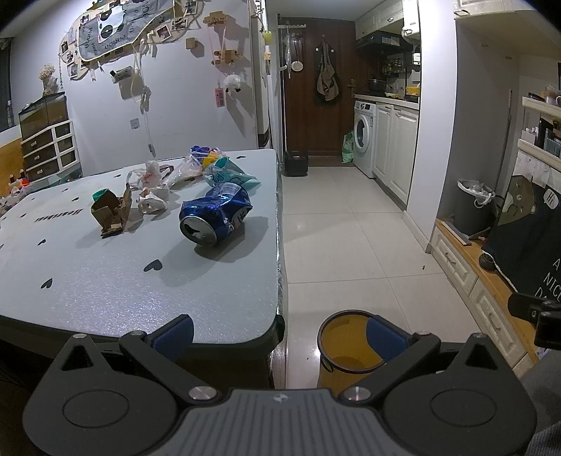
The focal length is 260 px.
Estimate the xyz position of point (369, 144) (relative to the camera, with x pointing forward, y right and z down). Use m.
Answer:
(2.460, 0.947, -1.172)

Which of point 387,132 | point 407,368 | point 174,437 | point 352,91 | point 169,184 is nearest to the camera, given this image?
point 174,437

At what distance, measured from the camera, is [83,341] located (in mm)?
75

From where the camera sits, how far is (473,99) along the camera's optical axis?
3.051ft

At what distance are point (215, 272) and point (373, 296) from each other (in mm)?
1140

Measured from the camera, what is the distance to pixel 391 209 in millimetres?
2051

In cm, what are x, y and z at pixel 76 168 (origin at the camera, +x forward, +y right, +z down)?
(118.8, -126.0, -54.1)

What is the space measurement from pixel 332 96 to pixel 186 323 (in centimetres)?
343.0

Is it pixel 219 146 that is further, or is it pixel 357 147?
pixel 357 147

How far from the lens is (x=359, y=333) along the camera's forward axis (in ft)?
2.96

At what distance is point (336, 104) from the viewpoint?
287.2cm

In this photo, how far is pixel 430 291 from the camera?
1.26 m

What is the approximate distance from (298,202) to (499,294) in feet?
5.58

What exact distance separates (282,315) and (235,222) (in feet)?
0.51

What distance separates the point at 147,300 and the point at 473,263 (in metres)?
1.38

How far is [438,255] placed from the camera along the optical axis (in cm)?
142.2

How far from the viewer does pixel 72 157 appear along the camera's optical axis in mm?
1144

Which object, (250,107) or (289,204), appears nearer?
(250,107)

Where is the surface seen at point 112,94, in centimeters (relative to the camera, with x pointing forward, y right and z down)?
(100.7, -92.0, -88.7)

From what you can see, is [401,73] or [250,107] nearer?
[250,107]

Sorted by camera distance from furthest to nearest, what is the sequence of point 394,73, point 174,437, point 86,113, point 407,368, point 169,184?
point 394,73 > point 86,113 > point 169,184 > point 407,368 > point 174,437

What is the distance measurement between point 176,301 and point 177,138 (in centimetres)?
123.5

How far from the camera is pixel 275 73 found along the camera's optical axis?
244.6 centimetres
